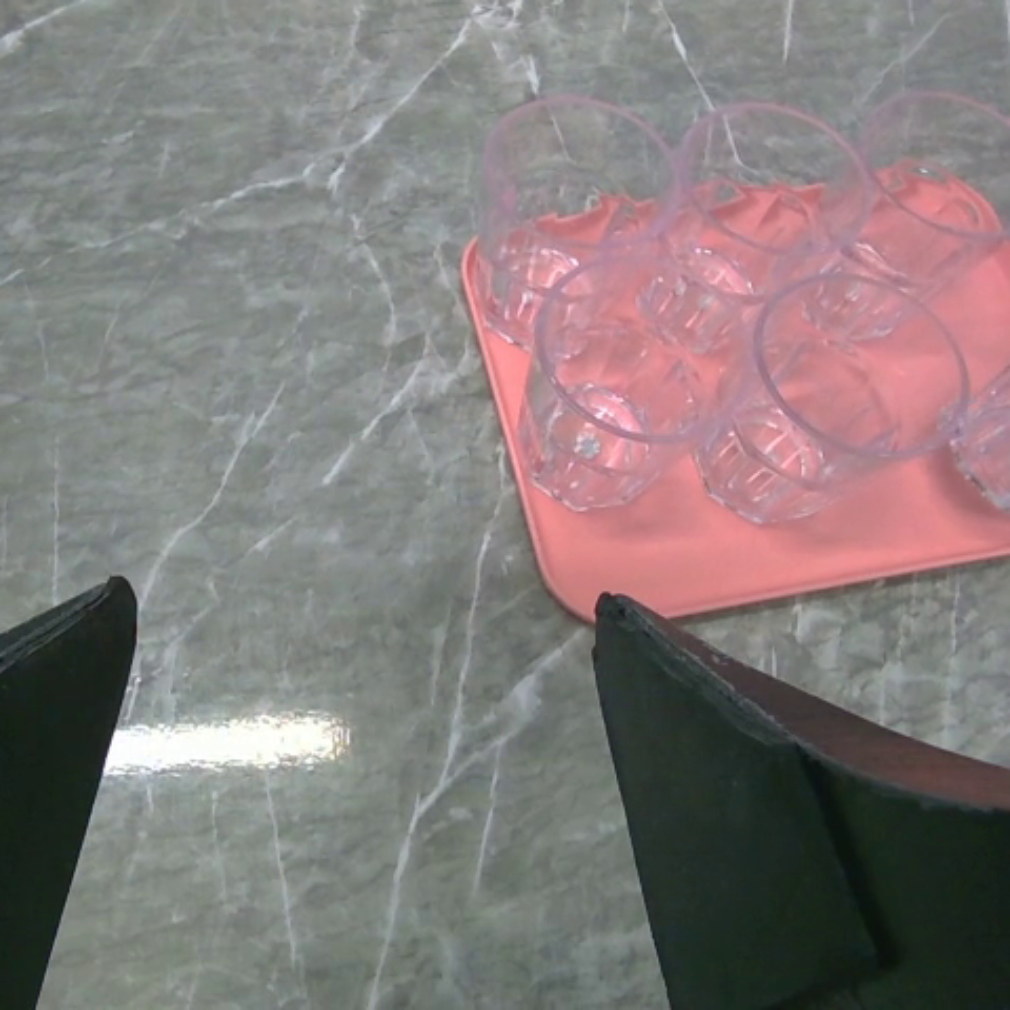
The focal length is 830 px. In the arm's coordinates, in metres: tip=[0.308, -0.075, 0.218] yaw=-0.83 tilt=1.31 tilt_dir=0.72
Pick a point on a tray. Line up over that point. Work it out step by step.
Tray: at (672, 548)
Where the gripper would land: (347, 764)
Offset right in the picture ≈ 0.145 m
Offset up in the picture ≈ 0.098 m
Picture right, in the arm's axes = (cos(yaw), sin(yaw)) = (cos(-0.83), sin(-0.83)) = (0.675, -0.738)
Picture up, in the arm's axes = (-sin(yaw), cos(yaw)) = (0.738, 0.675)
Move = offset right × picture right + offset up × picture up = 0.145 × (0.675, -0.738) + 0.098 × (0.738, 0.675) = (0.170, -0.041) m
Target = tip + move = (0.308, -0.075) + (0.170, -0.041) = (0.478, -0.116) m
Length of the move = √(0.170² + (-0.041)²) = 0.175 m
Already lined up (within 0.02 m)? 0.175 ≥ 0.02, so no
